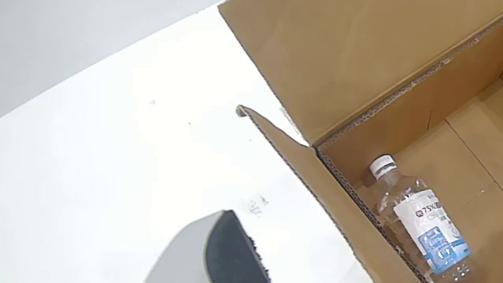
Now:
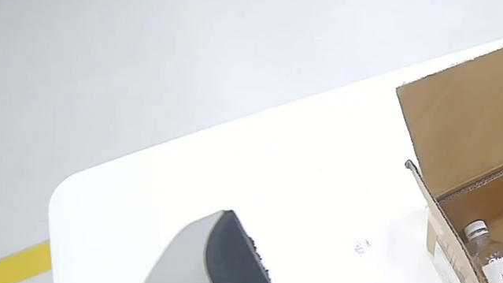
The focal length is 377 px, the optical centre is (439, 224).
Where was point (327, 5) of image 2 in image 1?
out of view
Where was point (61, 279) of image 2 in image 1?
out of view
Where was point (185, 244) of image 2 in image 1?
on the gripper
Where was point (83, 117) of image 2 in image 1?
out of view
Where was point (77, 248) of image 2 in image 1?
out of view
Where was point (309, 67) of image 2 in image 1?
out of view
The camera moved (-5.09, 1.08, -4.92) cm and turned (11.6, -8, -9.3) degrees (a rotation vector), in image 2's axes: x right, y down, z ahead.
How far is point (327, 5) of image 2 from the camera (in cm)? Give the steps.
Match in image 1: out of view, so can't triangulate
Depth by eye ≈ 152.2 cm
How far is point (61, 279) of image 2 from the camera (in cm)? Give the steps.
Match in image 1: out of view, so can't triangulate
Depth by eye ≈ 48.0 cm
